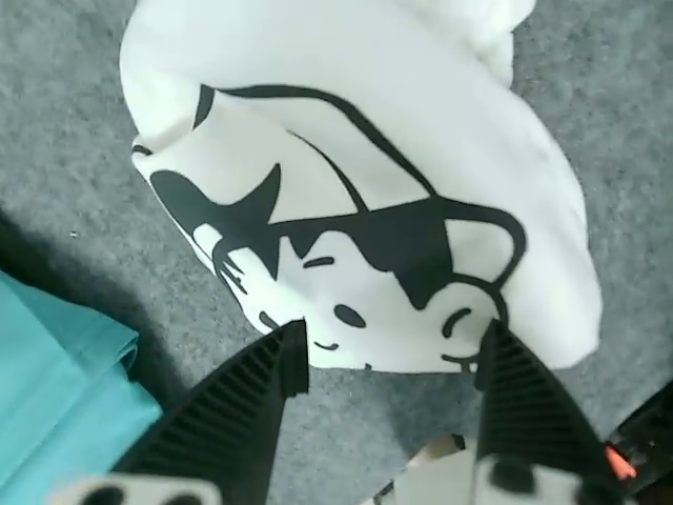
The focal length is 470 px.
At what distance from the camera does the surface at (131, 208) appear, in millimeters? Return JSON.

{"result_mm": 213}

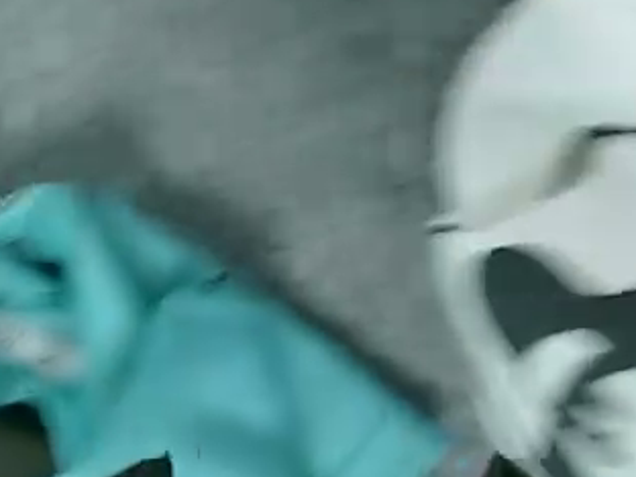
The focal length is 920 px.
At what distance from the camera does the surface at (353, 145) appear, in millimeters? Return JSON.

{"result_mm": 255}

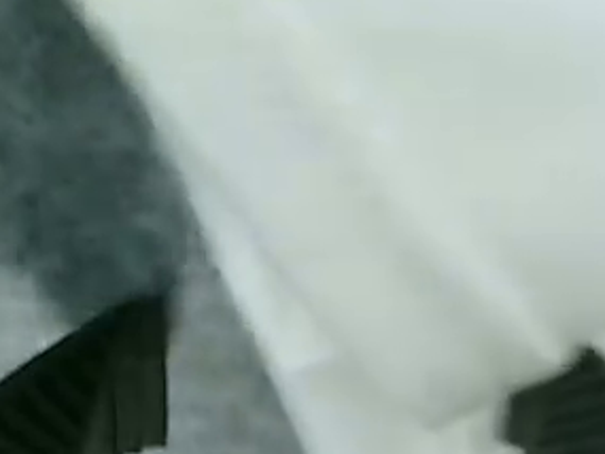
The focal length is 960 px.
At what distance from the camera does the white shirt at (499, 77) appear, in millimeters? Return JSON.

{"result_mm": 108}

